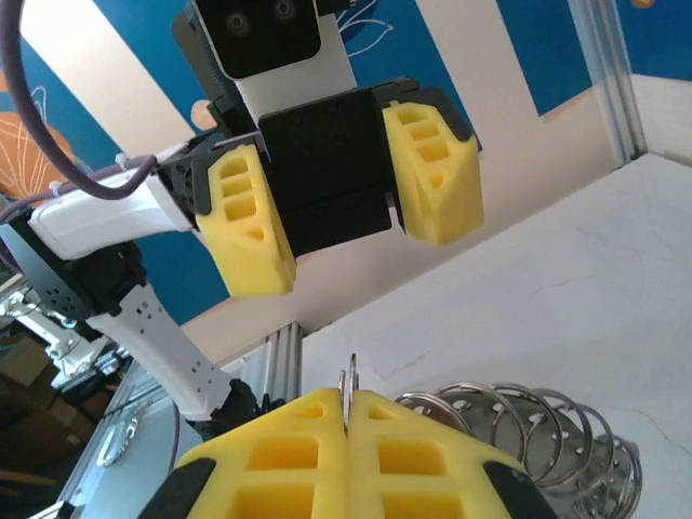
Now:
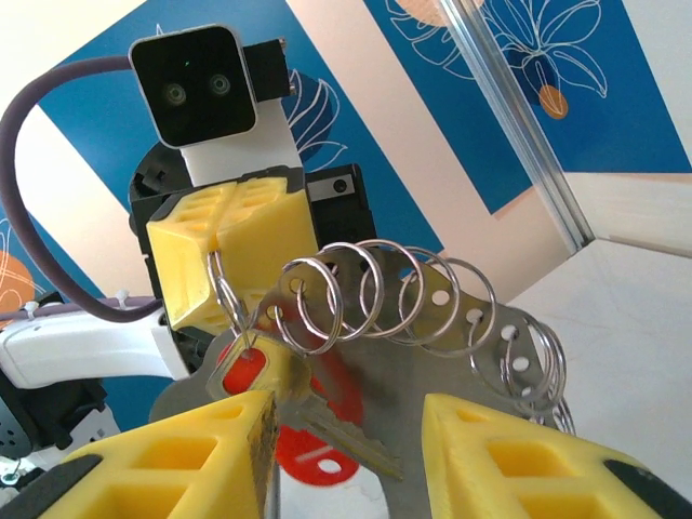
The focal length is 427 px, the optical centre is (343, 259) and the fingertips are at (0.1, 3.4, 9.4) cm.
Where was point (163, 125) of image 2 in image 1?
[222, 55]
